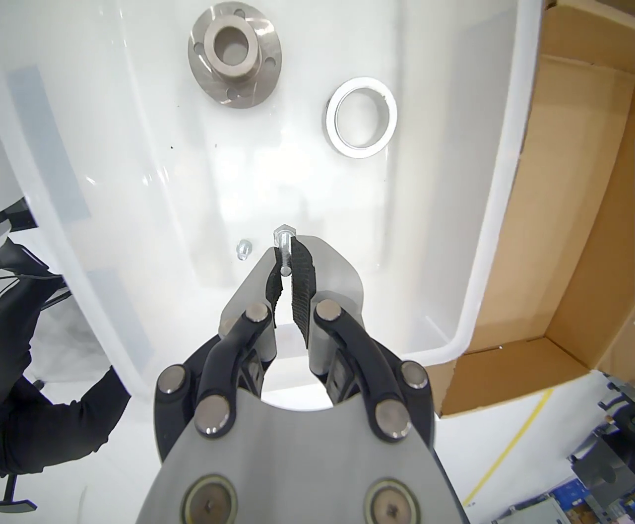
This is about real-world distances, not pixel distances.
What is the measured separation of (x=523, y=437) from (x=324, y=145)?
346.4 centimetres

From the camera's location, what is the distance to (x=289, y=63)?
150 mm

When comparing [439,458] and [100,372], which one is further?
[439,458]

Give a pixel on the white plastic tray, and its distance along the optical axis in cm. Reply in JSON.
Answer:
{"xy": [495, 199], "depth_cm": 10.2}

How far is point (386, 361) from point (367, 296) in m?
0.173

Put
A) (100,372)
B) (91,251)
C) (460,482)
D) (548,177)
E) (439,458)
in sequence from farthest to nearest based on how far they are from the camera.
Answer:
(460,482) > (439,458) > (100,372) > (548,177) > (91,251)

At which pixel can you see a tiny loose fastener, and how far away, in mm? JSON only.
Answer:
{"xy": [244, 247], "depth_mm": 196}

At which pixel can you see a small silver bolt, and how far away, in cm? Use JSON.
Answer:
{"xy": [284, 237], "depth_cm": 12.9}

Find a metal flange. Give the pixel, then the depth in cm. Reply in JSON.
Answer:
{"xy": [233, 56], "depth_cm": 12.9}

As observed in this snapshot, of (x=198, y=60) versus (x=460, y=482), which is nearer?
(x=198, y=60)

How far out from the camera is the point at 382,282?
0.233m

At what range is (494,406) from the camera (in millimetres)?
230

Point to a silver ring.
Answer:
(360,116)

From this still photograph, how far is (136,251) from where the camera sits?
19.3cm

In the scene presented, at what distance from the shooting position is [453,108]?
0.551 ft

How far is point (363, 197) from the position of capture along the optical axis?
19.4 cm

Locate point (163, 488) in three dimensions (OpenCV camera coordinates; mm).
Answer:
(-28, 48, 46)

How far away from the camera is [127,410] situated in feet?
4.391

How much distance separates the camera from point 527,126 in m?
0.180

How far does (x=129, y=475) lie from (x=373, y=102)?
268.7 cm

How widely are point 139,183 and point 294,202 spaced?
11.2 cm

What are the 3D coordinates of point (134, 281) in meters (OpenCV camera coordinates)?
(-0.145, 0.023, 0.204)
